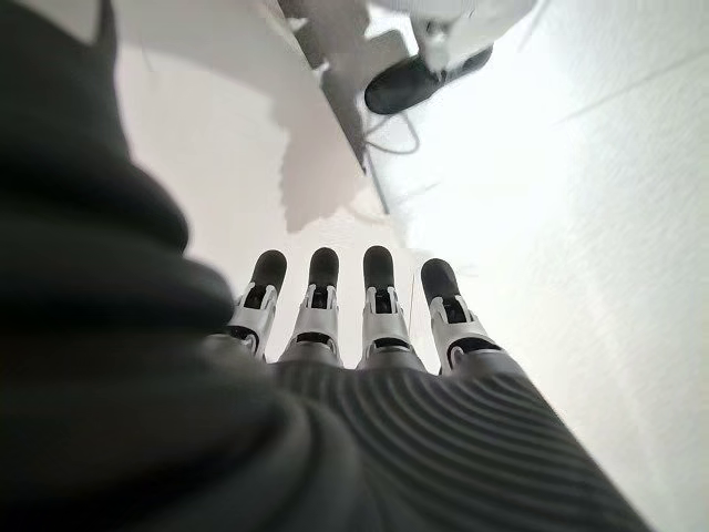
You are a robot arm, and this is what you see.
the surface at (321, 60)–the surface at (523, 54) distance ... 28.9 cm
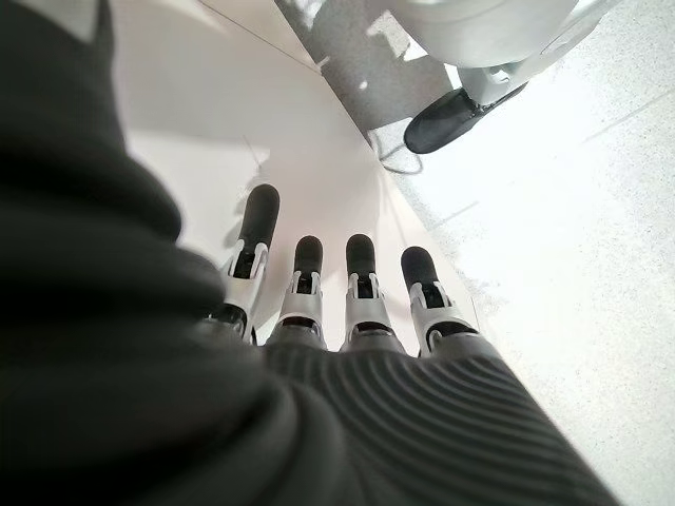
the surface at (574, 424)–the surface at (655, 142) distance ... 48.2 cm
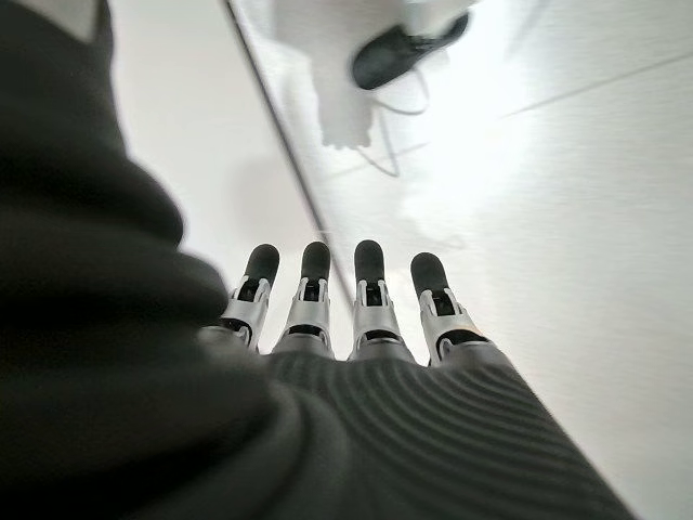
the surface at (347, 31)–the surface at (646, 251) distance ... 47.3 cm
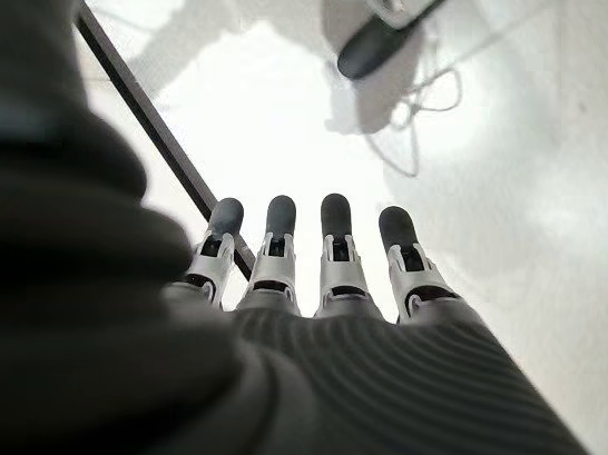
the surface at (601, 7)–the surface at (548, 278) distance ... 33.7 cm
